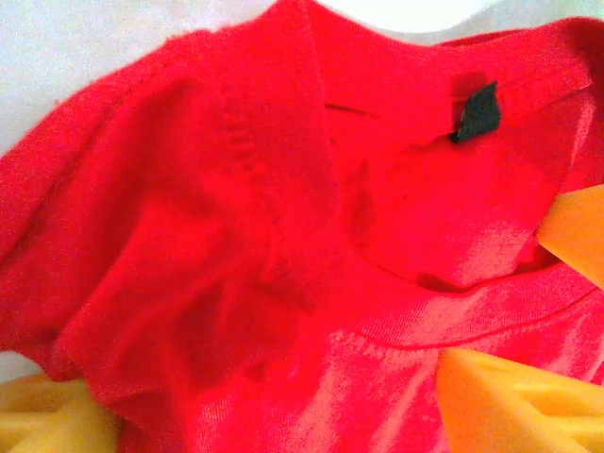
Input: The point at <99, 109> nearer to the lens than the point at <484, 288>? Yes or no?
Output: yes
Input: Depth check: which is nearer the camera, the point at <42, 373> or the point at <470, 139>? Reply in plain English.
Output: Between the point at <42, 373> and the point at <470, 139>, the one more in the foreground is the point at <42, 373>.
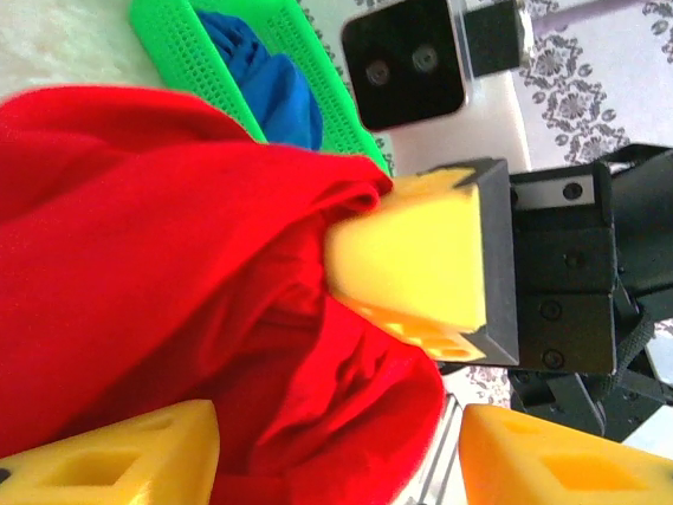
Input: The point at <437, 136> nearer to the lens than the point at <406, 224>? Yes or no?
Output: no
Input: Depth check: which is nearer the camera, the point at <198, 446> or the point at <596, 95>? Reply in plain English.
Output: Between the point at <198, 446> and the point at <596, 95>, the one more in the foreground is the point at <198, 446>.
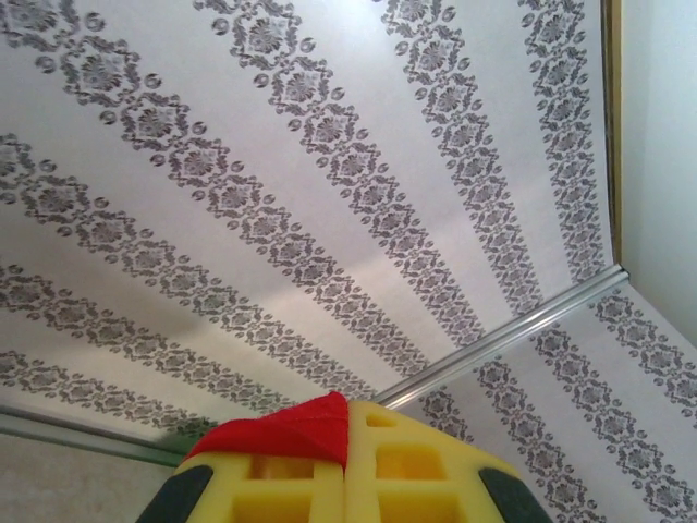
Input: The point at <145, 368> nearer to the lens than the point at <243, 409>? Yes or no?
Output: yes
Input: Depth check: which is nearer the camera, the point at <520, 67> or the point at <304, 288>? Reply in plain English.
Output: Between the point at <520, 67> and the point at <304, 288>, the one more in the foreground is the point at <520, 67>.
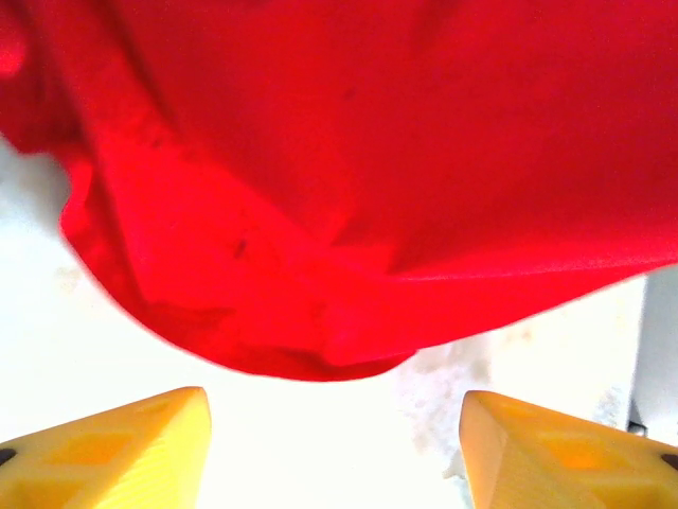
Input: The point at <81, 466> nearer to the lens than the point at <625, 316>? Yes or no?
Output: yes
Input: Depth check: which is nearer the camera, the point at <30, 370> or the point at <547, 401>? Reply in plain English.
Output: Between the point at <30, 370> and the point at <547, 401>, the one more in the foreground is the point at <30, 370>.
